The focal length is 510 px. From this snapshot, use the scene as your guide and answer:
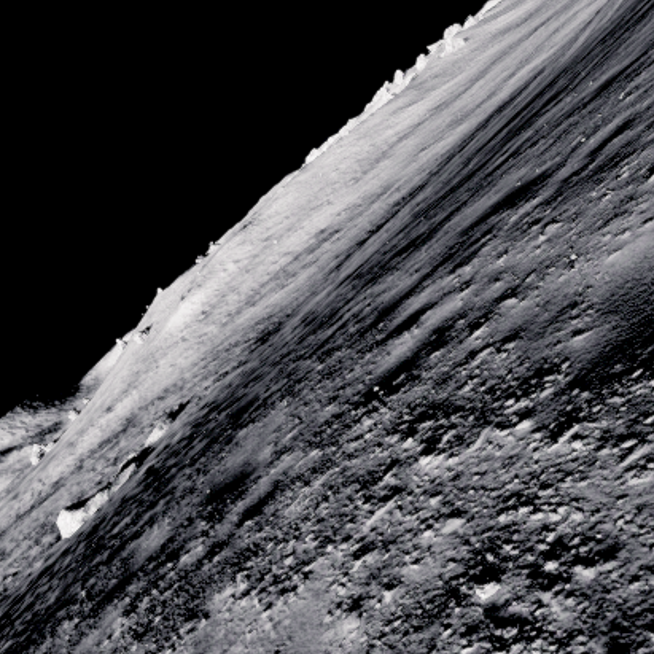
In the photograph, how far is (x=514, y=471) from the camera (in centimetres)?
175

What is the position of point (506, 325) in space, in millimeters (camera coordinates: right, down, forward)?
(1011, -10, 2788)

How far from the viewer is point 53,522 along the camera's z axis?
36.1 meters

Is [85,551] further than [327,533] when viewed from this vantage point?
Yes

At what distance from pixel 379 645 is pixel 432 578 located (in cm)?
26

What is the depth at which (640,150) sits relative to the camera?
3304mm

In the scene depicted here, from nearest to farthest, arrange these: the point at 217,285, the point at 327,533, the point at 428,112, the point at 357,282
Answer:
the point at 327,533 < the point at 357,282 < the point at 428,112 < the point at 217,285

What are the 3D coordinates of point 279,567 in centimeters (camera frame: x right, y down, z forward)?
(-24, 125, 269)

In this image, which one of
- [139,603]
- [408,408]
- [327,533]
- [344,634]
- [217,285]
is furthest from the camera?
[217,285]

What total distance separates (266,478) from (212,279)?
2903 inches

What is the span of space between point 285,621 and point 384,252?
10.7 metres

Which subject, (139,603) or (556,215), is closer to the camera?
(556,215)

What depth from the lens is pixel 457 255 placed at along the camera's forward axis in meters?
5.20

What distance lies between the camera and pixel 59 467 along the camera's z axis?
2634 inches

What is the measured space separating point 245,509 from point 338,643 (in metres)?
2.31

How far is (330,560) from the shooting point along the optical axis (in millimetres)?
2310

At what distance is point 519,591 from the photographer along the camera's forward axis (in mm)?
1347

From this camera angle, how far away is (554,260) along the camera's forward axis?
2.98m

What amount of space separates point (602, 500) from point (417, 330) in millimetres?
2835

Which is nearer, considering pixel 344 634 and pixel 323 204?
pixel 344 634

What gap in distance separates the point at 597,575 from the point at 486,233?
4181 millimetres

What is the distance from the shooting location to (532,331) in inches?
97.5

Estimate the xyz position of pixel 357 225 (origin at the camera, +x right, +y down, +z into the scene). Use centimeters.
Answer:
(264, -859, 4275)
